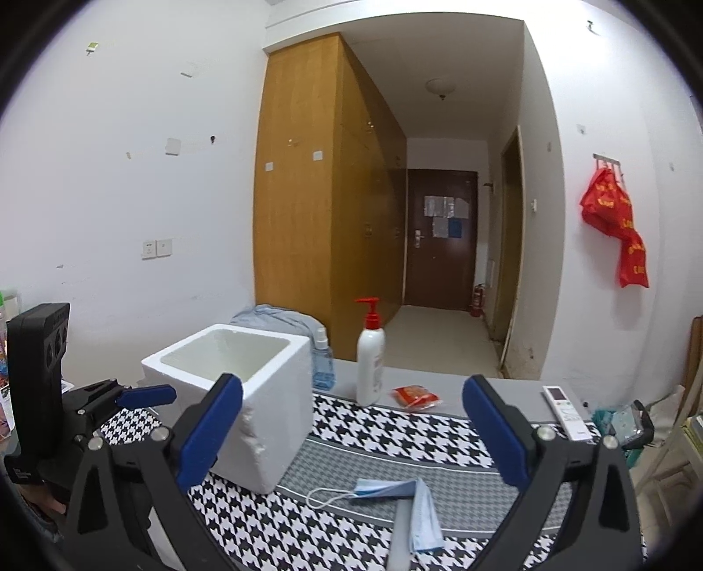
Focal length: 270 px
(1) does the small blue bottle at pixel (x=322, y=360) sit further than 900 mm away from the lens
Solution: No
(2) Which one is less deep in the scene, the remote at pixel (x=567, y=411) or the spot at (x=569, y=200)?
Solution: The remote at pixel (x=567, y=411)
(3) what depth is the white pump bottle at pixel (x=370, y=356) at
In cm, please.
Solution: 44.6 cm
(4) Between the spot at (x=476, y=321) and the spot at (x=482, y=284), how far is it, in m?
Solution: 0.611 m
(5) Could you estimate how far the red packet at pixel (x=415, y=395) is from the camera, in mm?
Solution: 460 mm
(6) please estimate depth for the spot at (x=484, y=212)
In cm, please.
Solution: 332.2 cm
